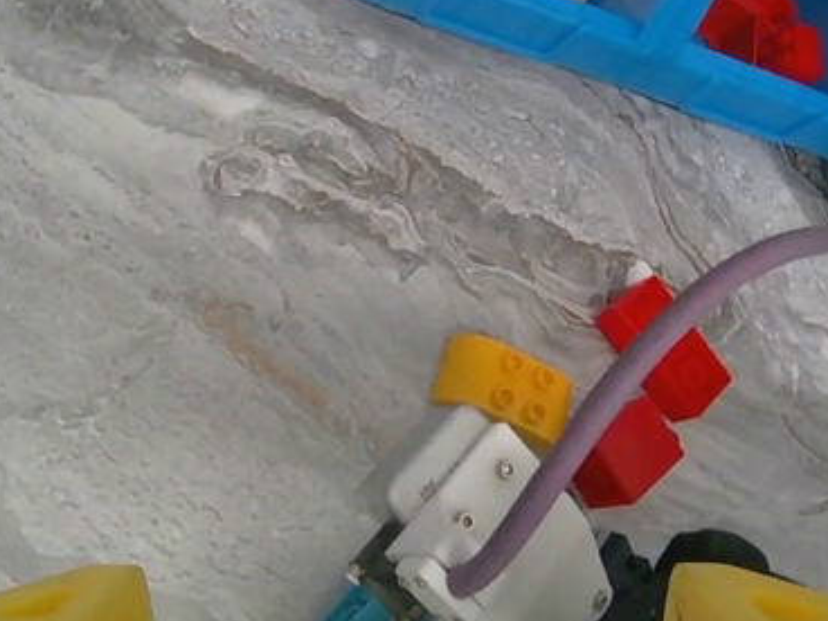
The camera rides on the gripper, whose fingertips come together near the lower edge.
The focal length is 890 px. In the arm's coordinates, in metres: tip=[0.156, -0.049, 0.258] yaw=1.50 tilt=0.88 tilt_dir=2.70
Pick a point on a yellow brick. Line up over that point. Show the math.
Yellow brick: at (487, 374)
Going straight down, the gripper lands at: (121, 605)
Offset right in the image: about 0.138 m
Offset up in the image: about 0.092 m
Image right, in the arm's axes = (cos(yaw), sin(yaw)) = (cos(1.50), sin(1.50)) = (0.071, 0.997)
Image up, in the arm's axes = (-sin(yaw), cos(yaw)) = (-0.997, 0.071)
Move = offset right * image right + offset up * image up = 0.138 * (0.071, 0.997) + 0.092 * (-0.997, 0.071) = (-0.082, 0.144) m
Target = tip + move = (0.156, -0.049) + (-0.082, 0.144) = (0.074, 0.095) m
Distance to move = sqrt((-0.082)^2 + 0.144^2) = 0.166 m
Lined up before the move (within 0.02 m)? 0.166 >= 0.02, so no
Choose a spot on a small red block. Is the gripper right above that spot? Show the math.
Small red block: at (637, 448)
Going straight down, the gripper lands at: (121, 605)
Offset right in the image: about 0.203 m
Offset up in the image: about 0.064 m
Image right, in the arm's axes = (cos(yaw), sin(yaw)) = (cos(1.50), sin(1.50)) = (0.071, 0.997)
Image up, in the arm's axes = (-sin(yaw), cos(yaw)) = (-0.997, 0.071)
Move = offset right * image right + offset up * image up = 0.203 * (0.071, 0.997) + 0.064 * (-0.997, 0.071) = (-0.049, 0.207) m
Target = tip + move = (0.156, -0.049) + (-0.049, 0.207) = (0.107, 0.158) m
Distance to move = sqrt((-0.049)^2 + 0.207^2) = 0.213 m
Lined up (within 0.02 m)? 0.213 >= 0.02, so no
